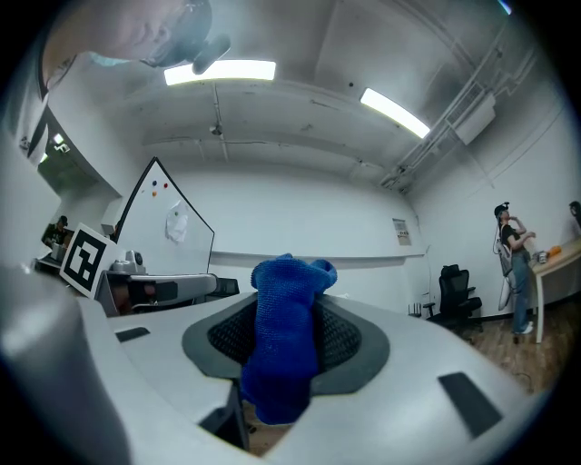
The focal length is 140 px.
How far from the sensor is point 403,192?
2.676 meters

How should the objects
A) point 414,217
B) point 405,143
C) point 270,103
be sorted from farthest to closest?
point 414,217 → point 405,143 → point 270,103

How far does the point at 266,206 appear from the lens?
193.5 cm

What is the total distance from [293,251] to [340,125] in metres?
2.081

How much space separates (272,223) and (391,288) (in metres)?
2.233

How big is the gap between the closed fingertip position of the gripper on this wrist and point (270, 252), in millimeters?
1611

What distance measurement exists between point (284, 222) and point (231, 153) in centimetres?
153.3

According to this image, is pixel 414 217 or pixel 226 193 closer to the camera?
pixel 226 193

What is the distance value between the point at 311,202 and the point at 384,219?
1456mm

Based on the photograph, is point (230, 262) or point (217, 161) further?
point (217, 161)

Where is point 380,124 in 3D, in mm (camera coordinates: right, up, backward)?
(1512, 1695, -1665)

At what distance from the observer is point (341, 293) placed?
1.753 metres

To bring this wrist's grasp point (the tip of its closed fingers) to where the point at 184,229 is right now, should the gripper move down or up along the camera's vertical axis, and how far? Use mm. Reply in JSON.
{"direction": "up", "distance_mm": 45}

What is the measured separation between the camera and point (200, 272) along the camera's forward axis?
1243mm

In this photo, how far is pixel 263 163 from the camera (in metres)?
2.287

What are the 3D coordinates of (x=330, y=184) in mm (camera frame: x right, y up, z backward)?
(761, 781, -2331)

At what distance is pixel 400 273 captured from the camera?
201.3 centimetres

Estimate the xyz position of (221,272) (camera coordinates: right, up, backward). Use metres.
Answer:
(-0.847, -0.557, -1.604)

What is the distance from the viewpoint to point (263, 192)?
2.030 metres

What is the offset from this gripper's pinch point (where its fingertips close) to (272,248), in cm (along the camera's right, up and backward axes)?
(-19.0, -20.0, -160.2)

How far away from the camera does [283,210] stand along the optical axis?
1.955m

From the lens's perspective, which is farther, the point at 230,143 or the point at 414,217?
the point at 414,217

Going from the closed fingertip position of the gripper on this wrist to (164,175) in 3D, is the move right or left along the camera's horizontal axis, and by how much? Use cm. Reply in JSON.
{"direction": "left", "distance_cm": 77.4}

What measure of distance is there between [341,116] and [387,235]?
210.5 centimetres

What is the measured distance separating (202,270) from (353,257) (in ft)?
6.394

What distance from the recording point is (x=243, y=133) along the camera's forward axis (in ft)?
6.206

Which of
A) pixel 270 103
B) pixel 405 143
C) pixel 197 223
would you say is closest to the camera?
pixel 197 223
